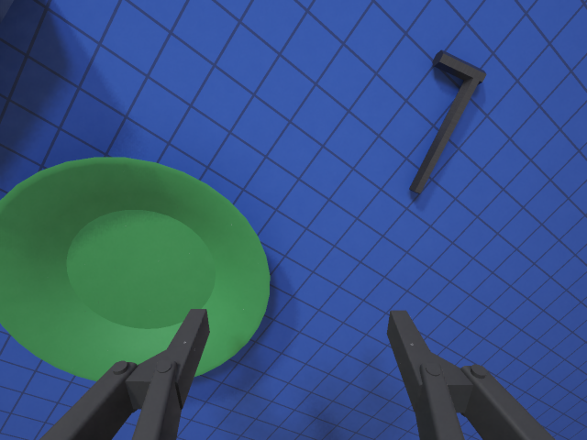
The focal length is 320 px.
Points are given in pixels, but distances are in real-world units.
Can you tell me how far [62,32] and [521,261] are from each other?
31.9 centimetres

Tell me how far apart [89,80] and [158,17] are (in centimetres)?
4.6

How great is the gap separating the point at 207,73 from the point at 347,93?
0.075 metres

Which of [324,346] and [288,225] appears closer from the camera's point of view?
[288,225]

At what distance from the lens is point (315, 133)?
184mm

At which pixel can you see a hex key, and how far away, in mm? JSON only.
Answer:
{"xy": [454, 113], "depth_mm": 183}

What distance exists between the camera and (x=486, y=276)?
245 mm

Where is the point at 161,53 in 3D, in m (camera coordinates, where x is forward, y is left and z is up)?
(0.158, 0.065, 0.082)

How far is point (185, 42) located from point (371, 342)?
23.9cm

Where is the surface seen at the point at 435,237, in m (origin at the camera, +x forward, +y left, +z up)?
(0.224, -0.099, -0.013)

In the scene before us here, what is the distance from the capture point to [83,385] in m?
0.235

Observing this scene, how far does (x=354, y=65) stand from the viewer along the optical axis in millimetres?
172

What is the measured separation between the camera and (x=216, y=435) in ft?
0.908

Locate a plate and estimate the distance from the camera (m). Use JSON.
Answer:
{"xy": [125, 265], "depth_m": 0.197}

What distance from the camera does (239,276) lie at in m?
0.201

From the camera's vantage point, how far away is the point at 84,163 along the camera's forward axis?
0.155 meters

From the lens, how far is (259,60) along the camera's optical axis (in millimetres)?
165

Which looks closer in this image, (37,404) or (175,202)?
(175,202)

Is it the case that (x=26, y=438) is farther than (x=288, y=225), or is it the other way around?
(x=26, y=438)
